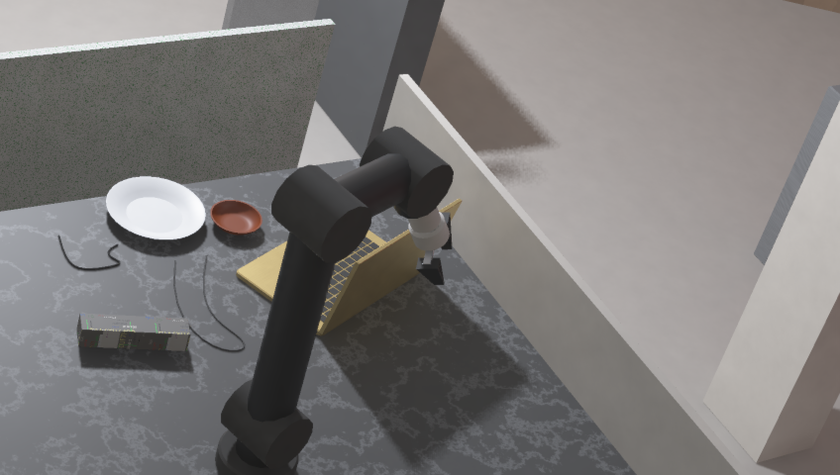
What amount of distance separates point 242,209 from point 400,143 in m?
0.736

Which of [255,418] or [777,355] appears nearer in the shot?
[255,418]

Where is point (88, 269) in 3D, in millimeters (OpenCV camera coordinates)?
(-594, 58, 3599)

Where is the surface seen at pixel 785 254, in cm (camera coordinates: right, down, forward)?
(89.2, 4.2, 490.5)

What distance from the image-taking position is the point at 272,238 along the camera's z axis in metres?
3.803

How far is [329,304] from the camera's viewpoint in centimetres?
367.3

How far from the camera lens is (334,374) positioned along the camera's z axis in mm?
3546

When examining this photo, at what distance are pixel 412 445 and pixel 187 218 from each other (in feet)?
2.176

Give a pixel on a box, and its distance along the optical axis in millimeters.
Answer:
[133, 332], 3443 millimeters

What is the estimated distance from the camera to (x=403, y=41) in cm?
549.0

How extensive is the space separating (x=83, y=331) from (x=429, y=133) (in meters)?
0.866

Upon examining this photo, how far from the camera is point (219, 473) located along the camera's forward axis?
3286 millimetres

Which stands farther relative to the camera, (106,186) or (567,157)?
(567,157)

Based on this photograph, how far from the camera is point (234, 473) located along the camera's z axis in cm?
325.3

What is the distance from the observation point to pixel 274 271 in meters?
3.709

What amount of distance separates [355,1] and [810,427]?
5.640 feet

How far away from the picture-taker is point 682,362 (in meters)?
5.362

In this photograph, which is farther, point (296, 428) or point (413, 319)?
point (413, 319)
